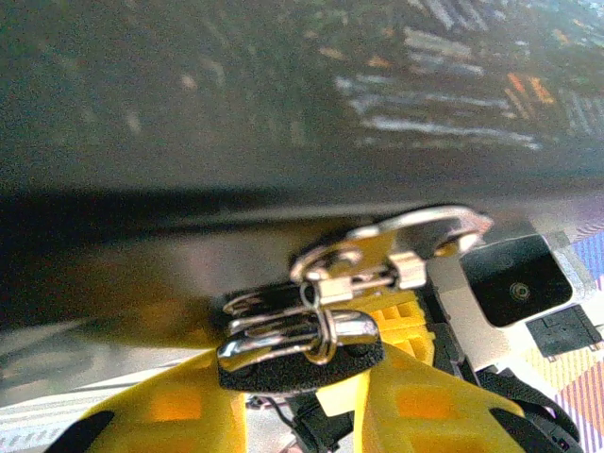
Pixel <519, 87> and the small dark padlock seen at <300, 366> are 6.1 centimetres apart.
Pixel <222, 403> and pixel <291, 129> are 5.3 centimetres apart.
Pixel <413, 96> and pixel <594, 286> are 15.4 centimetres apart.
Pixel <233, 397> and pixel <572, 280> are 14.5 centimetres apart.
